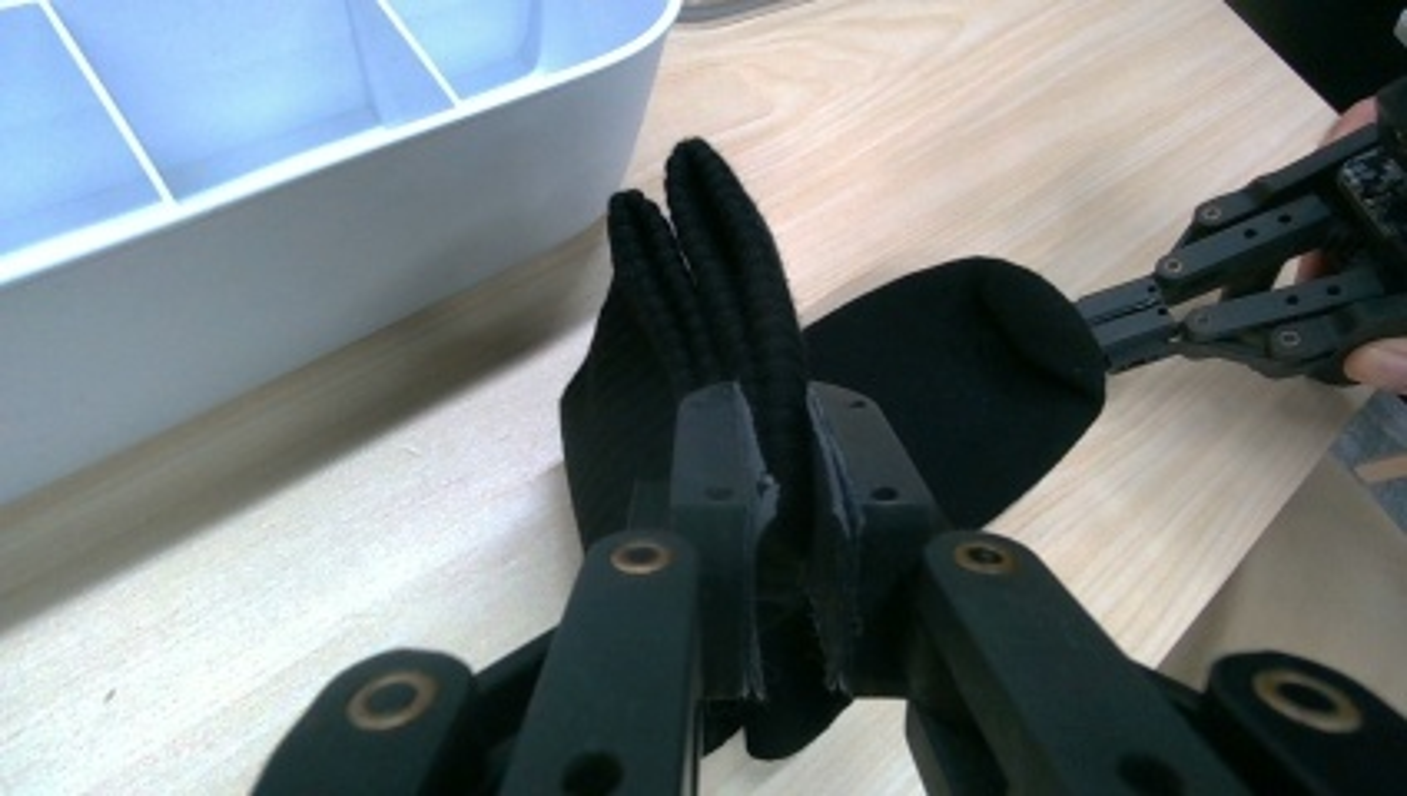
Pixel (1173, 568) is 0 millimetres above the table.
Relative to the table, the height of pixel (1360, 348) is 68 millimetres.
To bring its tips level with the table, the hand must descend 93 millimetres.
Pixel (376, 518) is 0 millimetres above the table.
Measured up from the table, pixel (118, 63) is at 39 millimetres.
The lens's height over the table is 194 millimetres.
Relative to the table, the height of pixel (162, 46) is 40 millimetres.
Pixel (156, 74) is 33 millimetres above the table.
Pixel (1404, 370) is 73 millimetres above the table.
